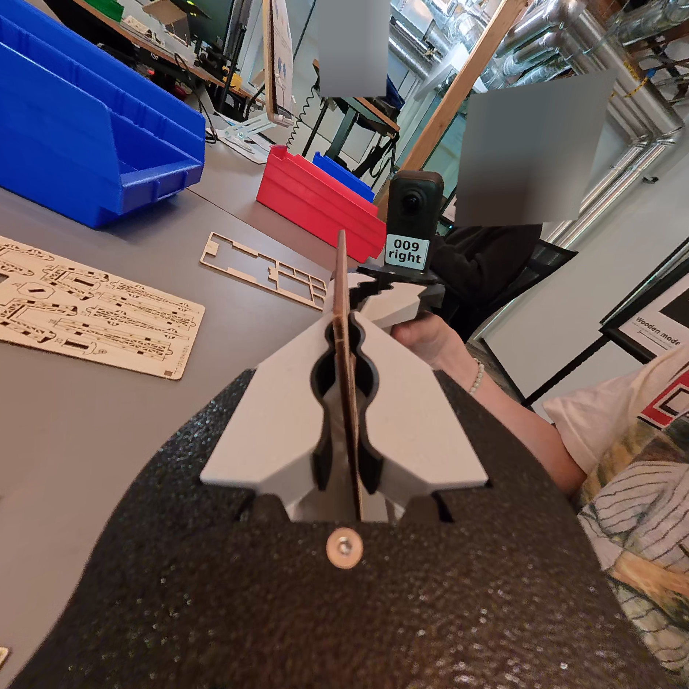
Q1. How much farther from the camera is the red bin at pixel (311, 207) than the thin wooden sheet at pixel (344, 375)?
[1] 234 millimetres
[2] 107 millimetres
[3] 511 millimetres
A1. [3] 511 millimetres

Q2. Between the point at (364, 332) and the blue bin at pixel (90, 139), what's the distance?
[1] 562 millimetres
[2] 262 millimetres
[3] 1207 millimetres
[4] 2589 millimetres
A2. [2] 262 millimetres

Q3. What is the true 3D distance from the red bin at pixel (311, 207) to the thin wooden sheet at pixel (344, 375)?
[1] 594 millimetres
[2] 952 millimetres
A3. [1] 594 millimetres

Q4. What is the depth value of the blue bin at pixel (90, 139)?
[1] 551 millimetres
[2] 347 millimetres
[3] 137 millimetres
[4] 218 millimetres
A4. [4] 218 millimetres

